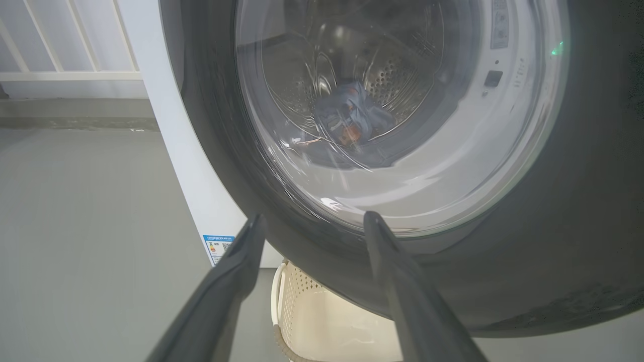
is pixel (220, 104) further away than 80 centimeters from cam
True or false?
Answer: false
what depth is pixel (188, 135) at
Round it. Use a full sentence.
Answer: The estimated depth of pixel (188, 135) from the camera is 35 centimeters.
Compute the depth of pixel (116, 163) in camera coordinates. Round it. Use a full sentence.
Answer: Pixel (116, 163) is at a depth of 81 centimeters.
